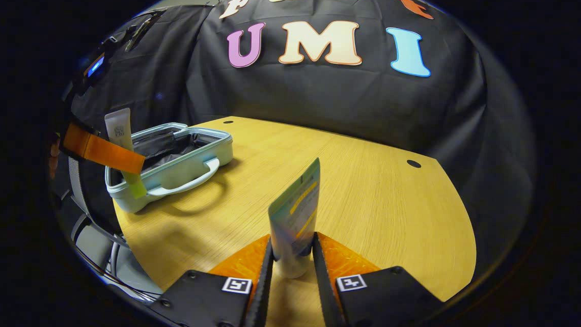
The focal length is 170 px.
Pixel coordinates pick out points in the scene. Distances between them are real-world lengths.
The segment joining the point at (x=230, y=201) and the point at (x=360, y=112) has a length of 602 millimetres.
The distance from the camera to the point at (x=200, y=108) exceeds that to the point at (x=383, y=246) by 729 millimetres.
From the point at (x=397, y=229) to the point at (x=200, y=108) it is 1193 millimetres.
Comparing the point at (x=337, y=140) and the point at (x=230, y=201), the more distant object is the point at (x=337, y=140).
